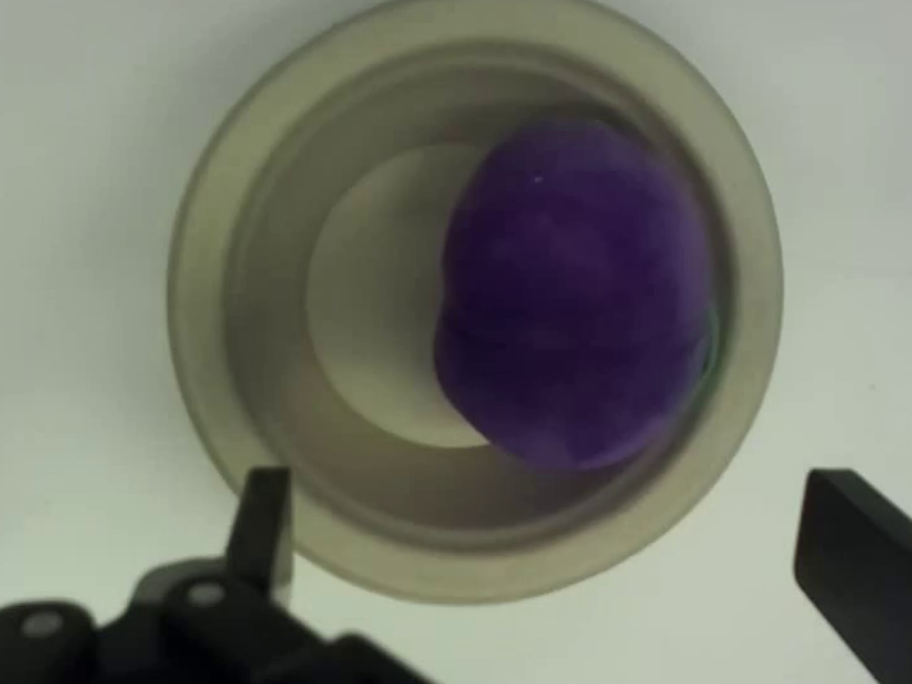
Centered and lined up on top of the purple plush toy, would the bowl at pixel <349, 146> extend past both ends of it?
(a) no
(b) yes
(b)
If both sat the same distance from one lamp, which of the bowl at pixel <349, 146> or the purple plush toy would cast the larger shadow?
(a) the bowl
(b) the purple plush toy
(a)
